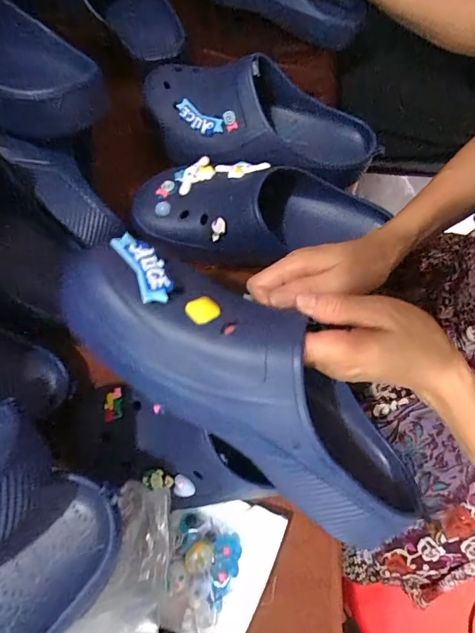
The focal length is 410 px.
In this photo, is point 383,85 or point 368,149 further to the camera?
point 383,85

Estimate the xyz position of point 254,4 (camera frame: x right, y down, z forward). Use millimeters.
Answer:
(24, -431, 541)

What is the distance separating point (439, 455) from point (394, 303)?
0.718 ft

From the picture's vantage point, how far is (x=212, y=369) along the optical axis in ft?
0.85

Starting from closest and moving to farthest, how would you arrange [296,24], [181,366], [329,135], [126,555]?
[181,366] → [126,555] → [329,135] → [296,24]

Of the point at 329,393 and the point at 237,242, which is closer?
the point at 329,393

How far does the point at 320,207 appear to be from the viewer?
17.65 inches

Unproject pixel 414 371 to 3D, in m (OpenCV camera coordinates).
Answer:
(0.114, 0.035, 0.253)

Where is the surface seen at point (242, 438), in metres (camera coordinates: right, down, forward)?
(0.005, 0.079, 0.272)

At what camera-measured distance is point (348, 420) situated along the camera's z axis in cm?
32.8

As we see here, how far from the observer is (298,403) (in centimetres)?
25.3

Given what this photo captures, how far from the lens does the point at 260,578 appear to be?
35.4 cm

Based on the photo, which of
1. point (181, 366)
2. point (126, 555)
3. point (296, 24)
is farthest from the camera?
point (296, 24)

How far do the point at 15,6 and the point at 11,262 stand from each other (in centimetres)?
23.7

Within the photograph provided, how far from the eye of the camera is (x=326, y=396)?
0.33 m

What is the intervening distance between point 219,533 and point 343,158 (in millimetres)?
407

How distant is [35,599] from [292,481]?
17.2cm

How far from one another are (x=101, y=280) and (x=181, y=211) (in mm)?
181

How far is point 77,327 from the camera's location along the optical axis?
0.27 metres

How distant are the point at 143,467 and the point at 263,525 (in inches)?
4.60

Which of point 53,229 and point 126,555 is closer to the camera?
point 126,555

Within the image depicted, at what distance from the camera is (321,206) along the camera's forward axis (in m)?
0.45

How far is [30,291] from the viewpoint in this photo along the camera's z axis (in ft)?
1.36
